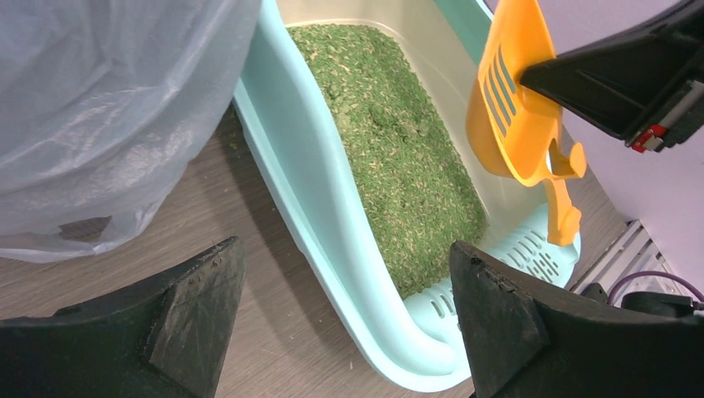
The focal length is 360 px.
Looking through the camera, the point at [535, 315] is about 79 millimeters away.
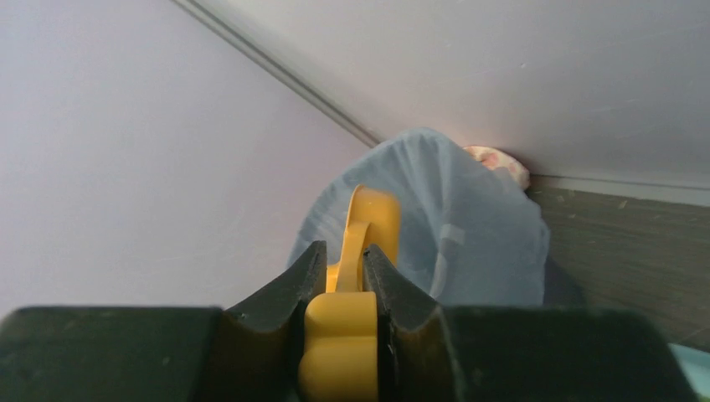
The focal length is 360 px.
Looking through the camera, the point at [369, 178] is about 434 millimeters away.
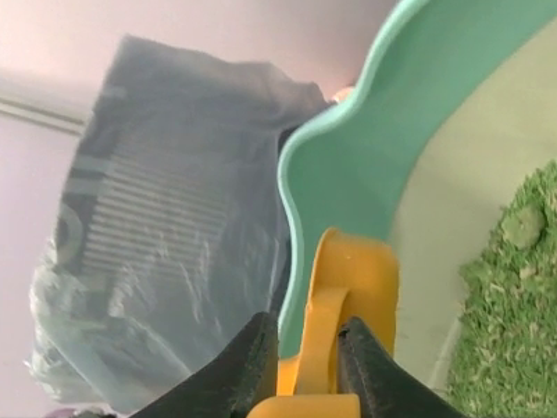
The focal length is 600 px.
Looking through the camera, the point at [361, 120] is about 342 millimeters away.
